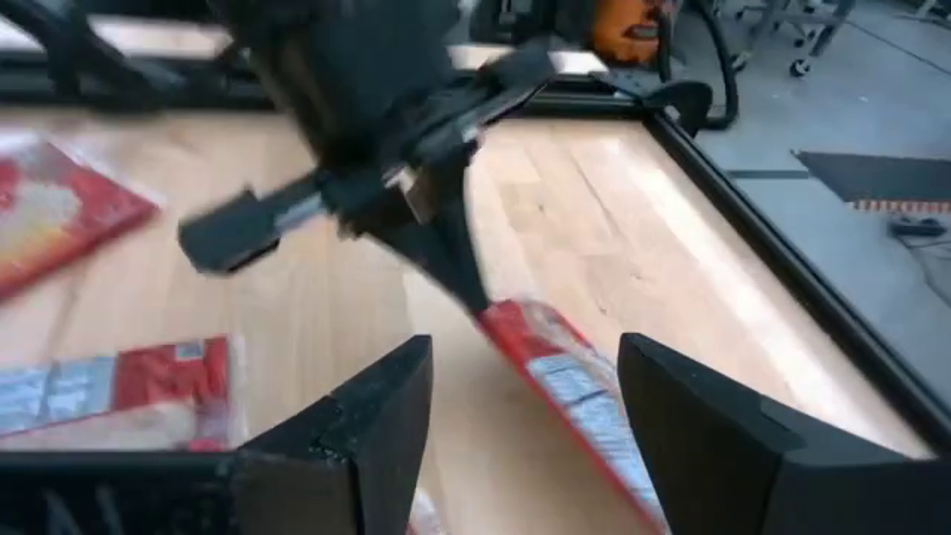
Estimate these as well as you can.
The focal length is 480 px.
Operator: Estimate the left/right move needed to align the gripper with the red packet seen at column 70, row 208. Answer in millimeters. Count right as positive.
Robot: -269
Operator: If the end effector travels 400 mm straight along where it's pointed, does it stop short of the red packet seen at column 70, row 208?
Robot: no
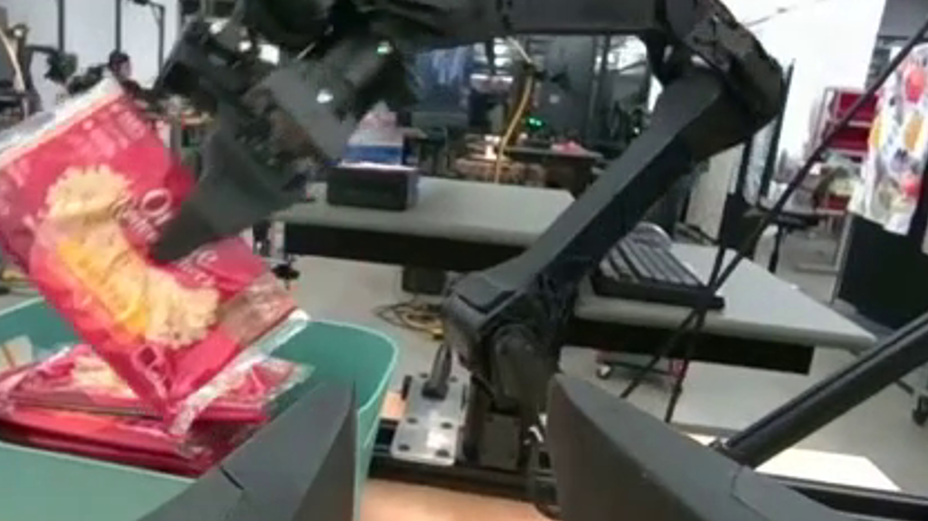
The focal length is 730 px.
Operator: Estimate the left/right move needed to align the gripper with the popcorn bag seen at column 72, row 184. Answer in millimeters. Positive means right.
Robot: -180
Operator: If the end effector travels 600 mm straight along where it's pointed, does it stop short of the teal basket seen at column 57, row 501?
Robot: no
